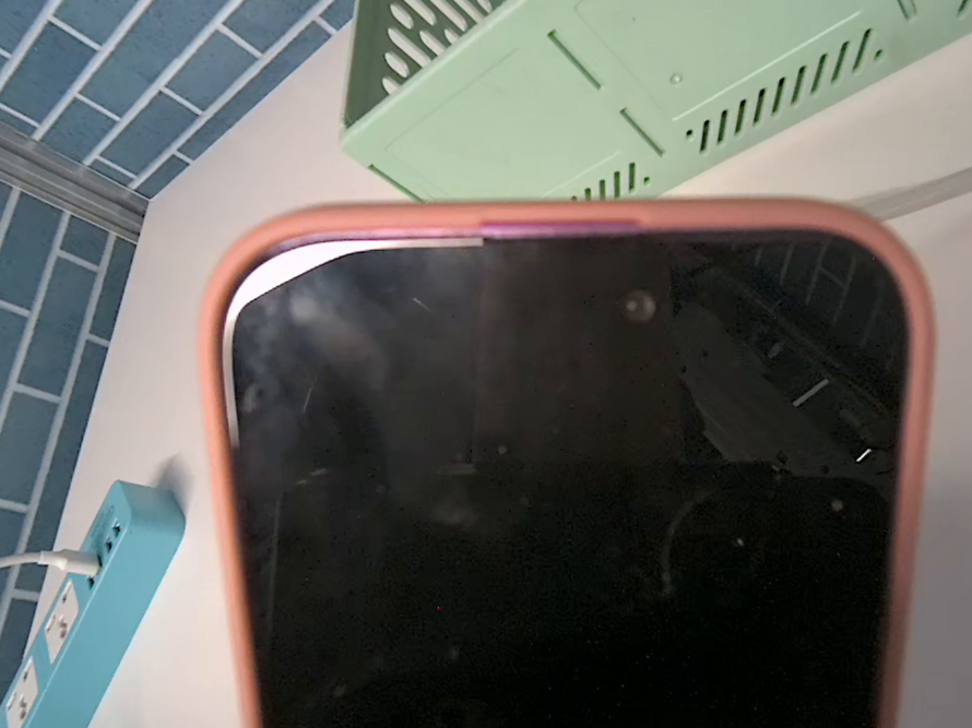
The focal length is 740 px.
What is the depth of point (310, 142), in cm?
49.0
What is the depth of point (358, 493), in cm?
7.8
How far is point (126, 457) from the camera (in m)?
0.525
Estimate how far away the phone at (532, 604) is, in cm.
8.0
